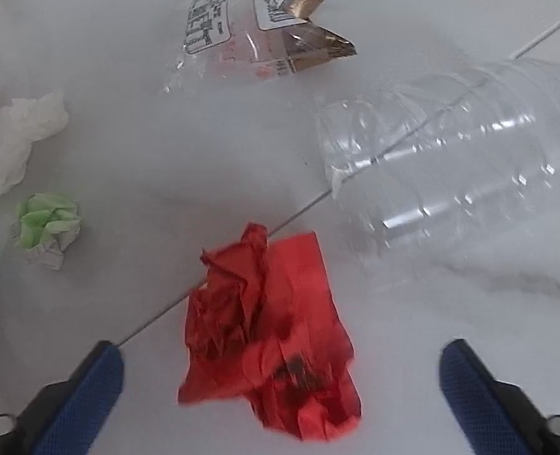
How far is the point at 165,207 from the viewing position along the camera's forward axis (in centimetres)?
18.0

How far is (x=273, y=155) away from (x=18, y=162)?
0.155 meters

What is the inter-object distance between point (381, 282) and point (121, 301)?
0.373ft

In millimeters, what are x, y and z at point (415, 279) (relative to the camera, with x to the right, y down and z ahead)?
(55, 21, 152)

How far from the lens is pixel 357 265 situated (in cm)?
15.7

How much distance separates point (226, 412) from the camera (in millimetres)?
140

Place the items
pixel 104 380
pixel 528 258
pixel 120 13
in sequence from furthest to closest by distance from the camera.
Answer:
pixel 120 13 → pixel 528 258 → pixel 104 380

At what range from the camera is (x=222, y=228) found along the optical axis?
0.172 metres

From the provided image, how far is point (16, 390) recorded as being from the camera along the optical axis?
15.1 centimetres

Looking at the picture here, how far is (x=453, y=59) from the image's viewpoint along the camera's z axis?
19.8 cm

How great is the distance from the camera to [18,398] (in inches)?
5.89

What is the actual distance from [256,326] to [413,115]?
0.267ft

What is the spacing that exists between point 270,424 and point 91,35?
29.6 centimetres

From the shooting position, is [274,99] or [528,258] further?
[274,99]

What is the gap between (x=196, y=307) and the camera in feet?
0.464

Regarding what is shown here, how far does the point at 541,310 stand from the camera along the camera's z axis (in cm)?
13.8

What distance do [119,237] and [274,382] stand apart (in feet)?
0.351

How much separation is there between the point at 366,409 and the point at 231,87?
0.570ft

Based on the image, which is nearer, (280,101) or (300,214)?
(300,214)

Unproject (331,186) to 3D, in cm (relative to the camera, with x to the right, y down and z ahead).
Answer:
(2.3, -1.8, 17.1)

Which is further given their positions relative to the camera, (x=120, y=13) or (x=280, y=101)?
(x=120, y=13)

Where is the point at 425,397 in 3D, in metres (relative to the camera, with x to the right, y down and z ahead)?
(0.056, 0.065, 0.133)

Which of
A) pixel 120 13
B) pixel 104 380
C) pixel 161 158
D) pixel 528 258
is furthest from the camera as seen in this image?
pixel 120 13
